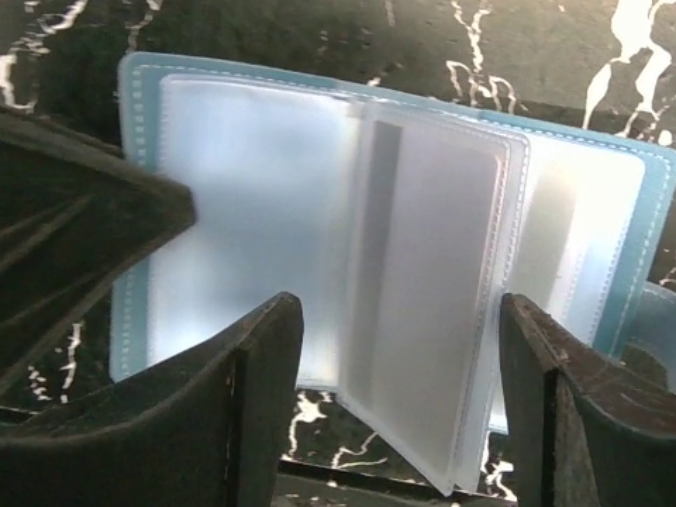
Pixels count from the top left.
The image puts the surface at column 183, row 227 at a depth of 7.0 inches.
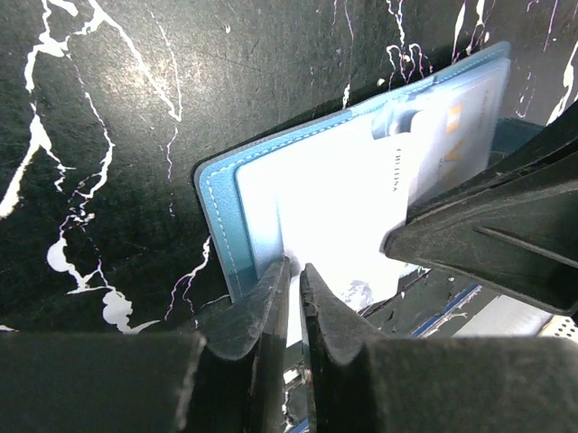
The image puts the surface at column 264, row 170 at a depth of 5.0 inches.
